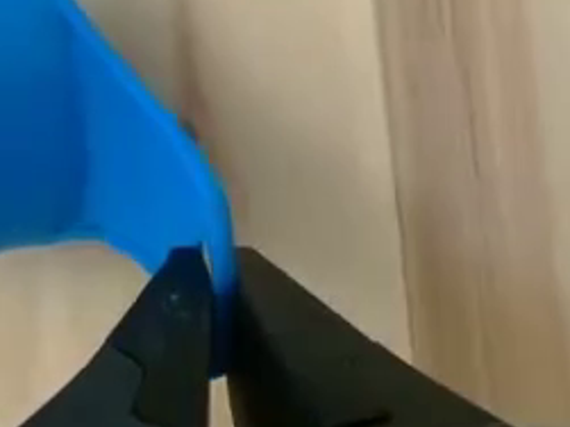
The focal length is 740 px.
### Please compare point (26, 105) and point (76, 303) and say which is nearer to the camera. Reply in plain English.
It looks like point (26, 105) is nearer.

### depth check: point (162, 26) beyond point (80, 126)?
yes

### Compute the depth of point (285, 223) in camera coordinates. Reply in plain English.
Around 15.8 cm.

### Let me check the distance from point (76, 303) to point (396, 103). Reply in plain English.
Close to 9.0 cm.

### What is the depth value of point (396, 103)? Reply in plain English.
Approximately 15.0 cm.

### Depth to point (332, 201), please. Reply in plain English.
15.4 cm or so.

